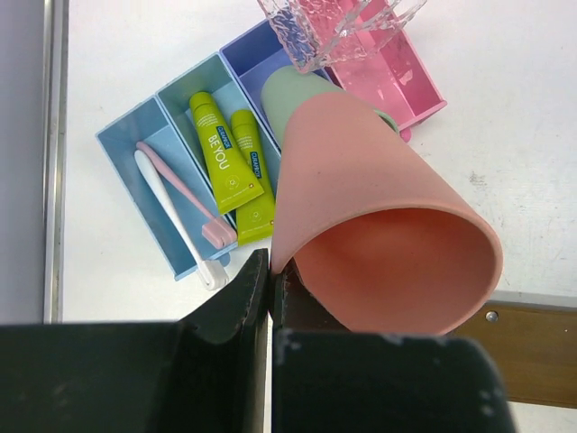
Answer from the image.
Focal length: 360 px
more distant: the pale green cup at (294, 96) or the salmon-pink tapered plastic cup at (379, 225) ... The pale green cup
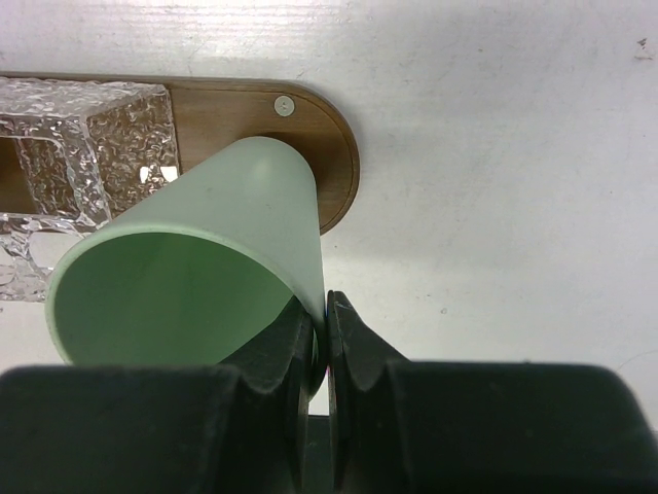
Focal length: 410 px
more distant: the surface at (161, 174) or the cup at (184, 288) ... The surface at (161, 174)
